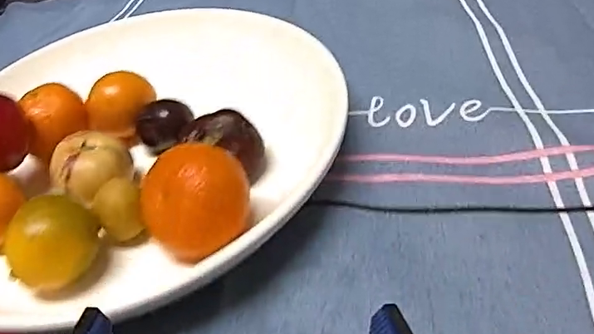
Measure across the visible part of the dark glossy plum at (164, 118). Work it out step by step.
Real span ≈ 2.7 cm
Edges: (145, 144), (178, 100)
Apparent span = sqrt((178 - 145)^2 + (144 - 100)^2) = 55 px
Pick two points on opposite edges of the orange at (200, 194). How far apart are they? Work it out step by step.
Real span ≈ 4.4 cm
Edges: (148, 229), (242, 167)
Apparent span = sqrt((242 - 148)^2 + (229 - 167)^2) = 113 px
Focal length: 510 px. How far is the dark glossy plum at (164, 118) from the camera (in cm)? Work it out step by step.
Depth = focal length * real span / apparent span = 510 * 2.7 / 55 = 25.0 cm
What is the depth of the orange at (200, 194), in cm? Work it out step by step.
Depth = focal length * real span / apparent span = 510 * 4.4 / 113 = 19.9 cm
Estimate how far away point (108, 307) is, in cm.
16.0
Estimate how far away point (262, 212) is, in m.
0.212
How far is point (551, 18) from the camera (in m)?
0.306
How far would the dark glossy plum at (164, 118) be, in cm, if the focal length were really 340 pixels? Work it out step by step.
Depth = focal length * real span / apparent span = 340 * 2.7 / 55 = 16.7 cm
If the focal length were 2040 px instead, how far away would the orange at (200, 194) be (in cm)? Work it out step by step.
Depth = focal length * real span / apparent span = 2040 * 4.4 / 113 = 79.4 cm
